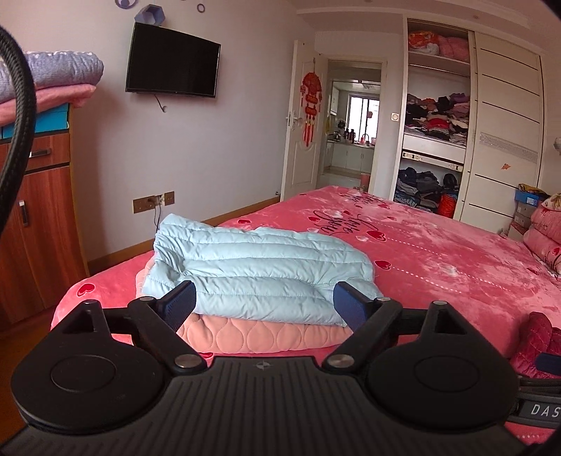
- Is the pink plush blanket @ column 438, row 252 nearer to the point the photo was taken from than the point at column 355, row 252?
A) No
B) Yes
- A)
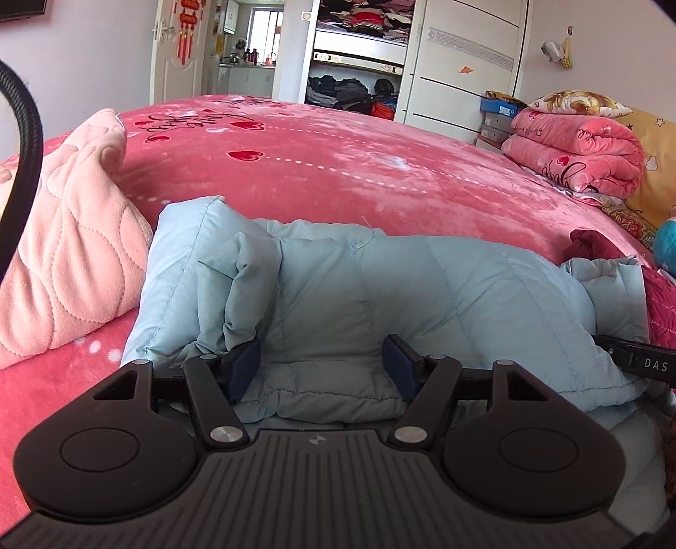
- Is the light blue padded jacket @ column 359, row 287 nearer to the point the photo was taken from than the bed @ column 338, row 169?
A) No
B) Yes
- B)
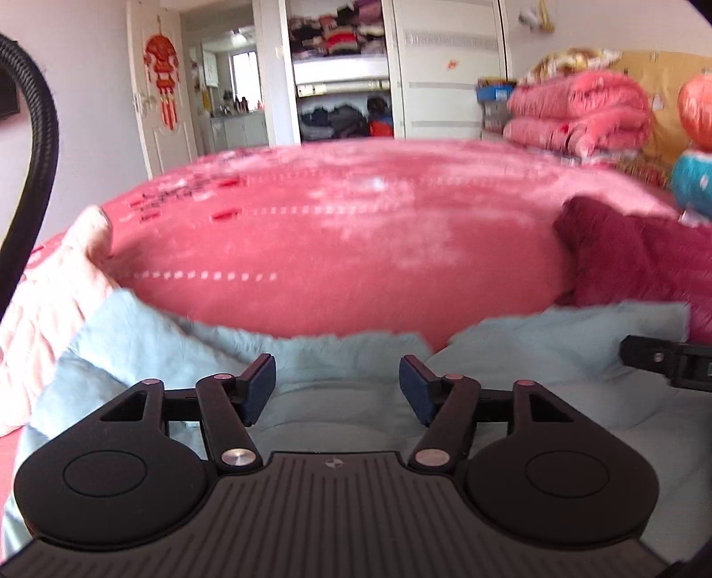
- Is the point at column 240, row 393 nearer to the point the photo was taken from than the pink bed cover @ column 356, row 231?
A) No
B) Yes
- B)
